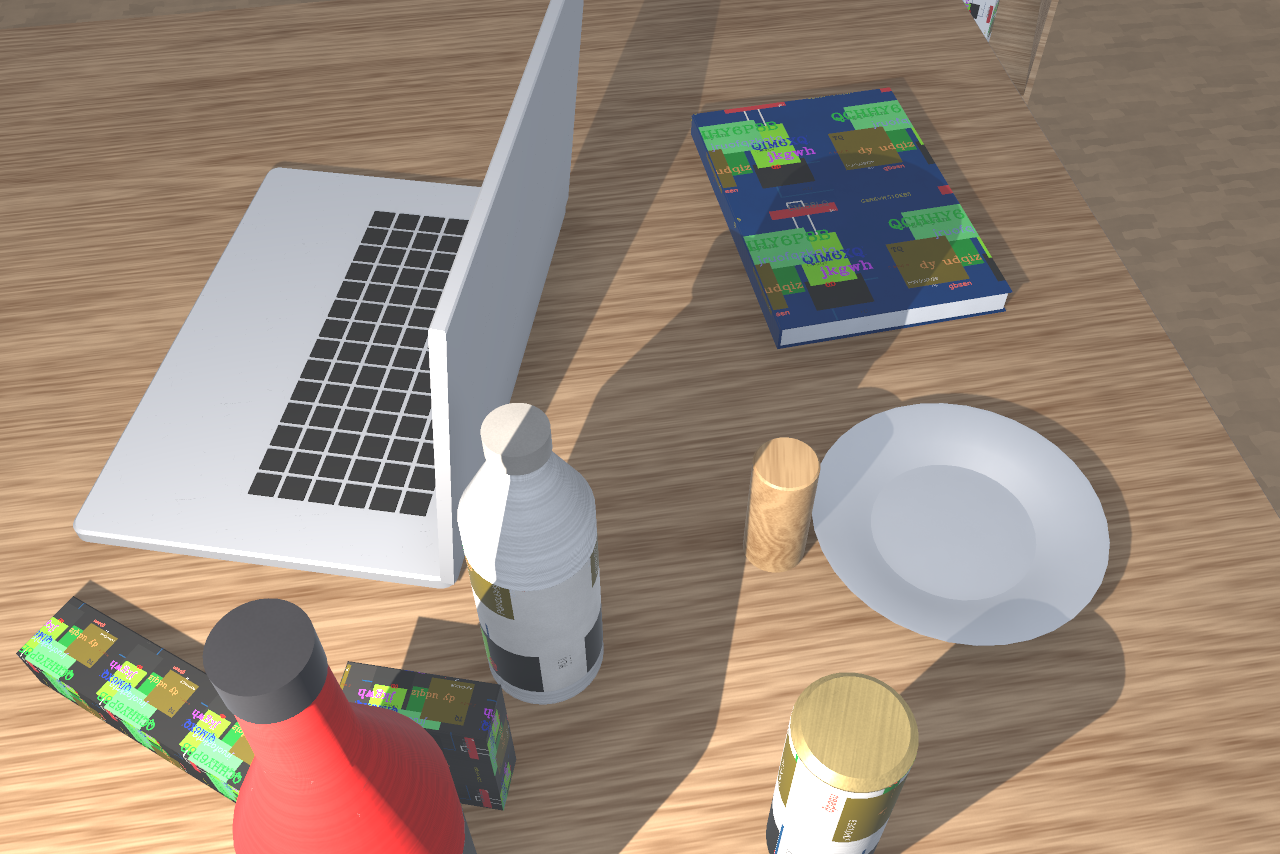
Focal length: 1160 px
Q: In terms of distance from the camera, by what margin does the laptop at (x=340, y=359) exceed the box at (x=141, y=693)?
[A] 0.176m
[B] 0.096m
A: [A]
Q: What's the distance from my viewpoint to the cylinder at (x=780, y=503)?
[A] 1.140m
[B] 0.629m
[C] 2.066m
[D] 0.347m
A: [B]
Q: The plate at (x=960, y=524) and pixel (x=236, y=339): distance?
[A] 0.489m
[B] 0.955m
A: [A]
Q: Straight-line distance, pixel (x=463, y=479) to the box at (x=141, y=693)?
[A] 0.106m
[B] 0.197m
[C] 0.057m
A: [B]
